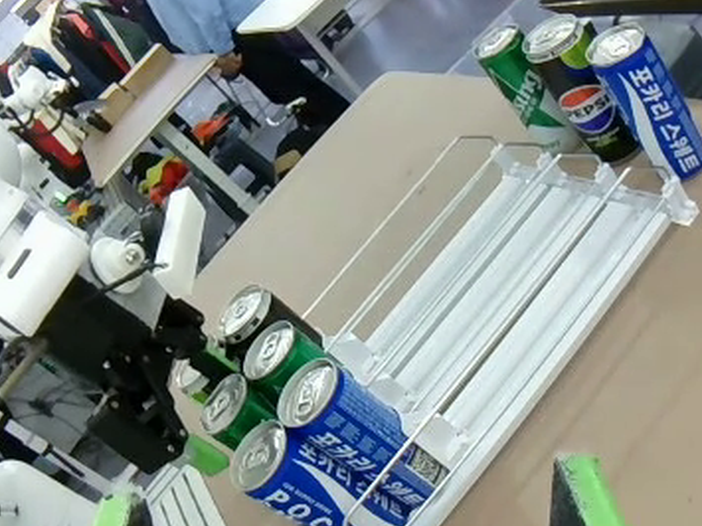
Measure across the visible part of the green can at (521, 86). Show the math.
Real span ≈ 13.5 cm
Endpoints: (490, 29), (557, 151)
Span in pixels = √((557 − 490)² + (151 − 29)²) = 139 px
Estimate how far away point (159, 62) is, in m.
2.706
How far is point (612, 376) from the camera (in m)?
0.495
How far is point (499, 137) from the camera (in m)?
0.791
